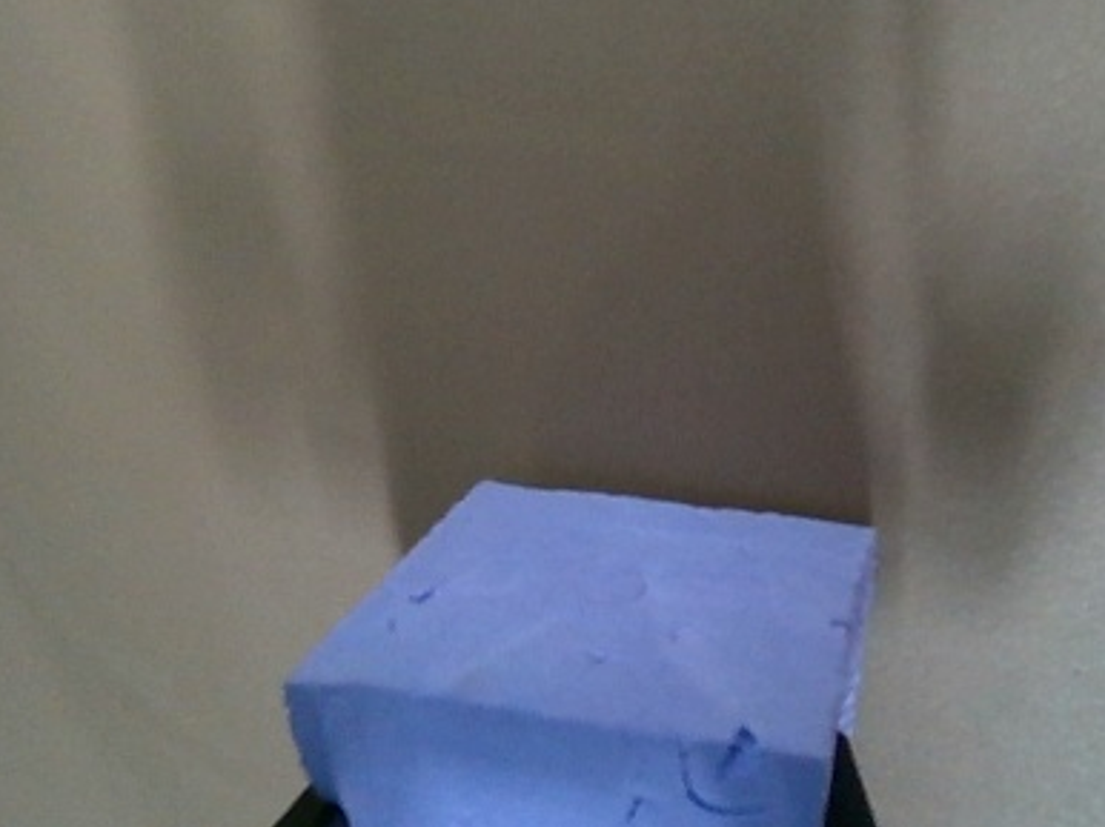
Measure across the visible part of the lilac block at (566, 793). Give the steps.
True span: about 5.9 cm
Edge pixels: (305, 762), (819, 824)
Span in the image = sqrt((819 - 305)^2 + (824 - 762)^2) = 518 px
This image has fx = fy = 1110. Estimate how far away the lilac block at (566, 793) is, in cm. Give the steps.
Distance from the camera = focal length * true span / span in the image = 1110 * 5.9 / 518 = 12.6 cm
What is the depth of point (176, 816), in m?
0.233
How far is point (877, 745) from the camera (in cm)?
17.6
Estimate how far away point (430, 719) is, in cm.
12.1
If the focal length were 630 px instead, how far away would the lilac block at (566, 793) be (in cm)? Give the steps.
Distance from the camera = focal length * true span / span in the image = 630 * 5.9 / 518 = 7.2 cm
